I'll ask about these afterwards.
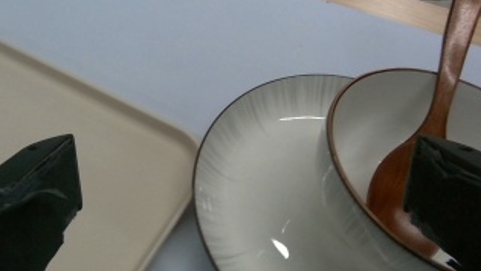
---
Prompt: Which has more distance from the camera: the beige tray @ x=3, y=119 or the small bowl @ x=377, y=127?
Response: the beige tray

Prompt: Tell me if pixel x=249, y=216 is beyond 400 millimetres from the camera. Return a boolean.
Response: false

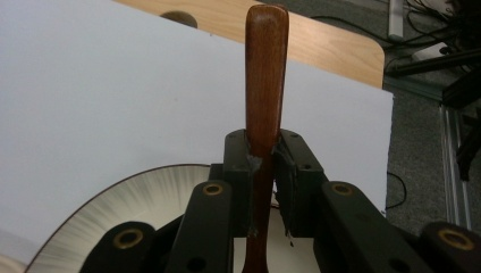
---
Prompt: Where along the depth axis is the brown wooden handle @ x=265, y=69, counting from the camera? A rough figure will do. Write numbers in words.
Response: eighty-three millimetres

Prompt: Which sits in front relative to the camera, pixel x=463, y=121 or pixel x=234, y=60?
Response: pixel x=234, y=60

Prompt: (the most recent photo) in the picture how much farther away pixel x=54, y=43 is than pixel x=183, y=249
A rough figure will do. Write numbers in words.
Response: one hundred eighty-two millimetres

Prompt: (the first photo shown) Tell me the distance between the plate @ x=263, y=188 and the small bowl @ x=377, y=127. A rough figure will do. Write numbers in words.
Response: seventy-eight millimetres

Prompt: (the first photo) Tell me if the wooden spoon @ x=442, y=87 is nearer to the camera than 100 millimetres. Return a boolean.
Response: false

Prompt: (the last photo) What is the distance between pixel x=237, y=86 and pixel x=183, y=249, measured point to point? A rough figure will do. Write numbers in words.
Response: one hundred ninety-seven millimetres

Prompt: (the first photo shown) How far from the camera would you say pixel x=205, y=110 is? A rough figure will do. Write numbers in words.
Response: two hundred sixty-one millimetres

